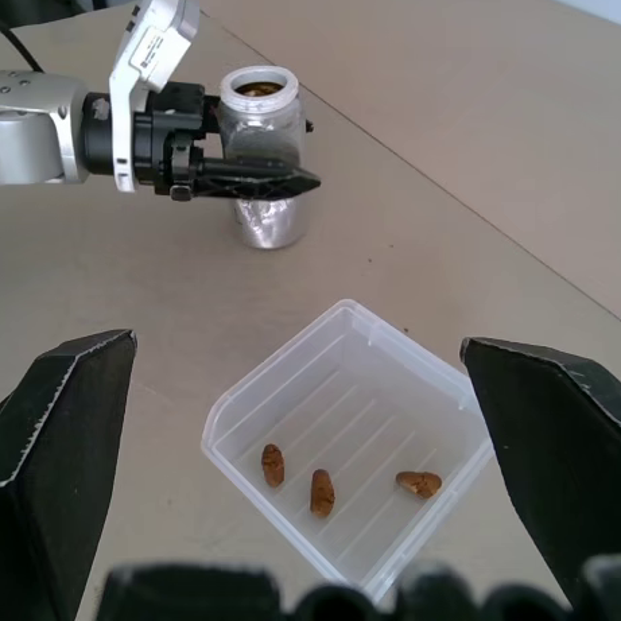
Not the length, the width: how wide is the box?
4.0 inches
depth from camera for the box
11.3 inches
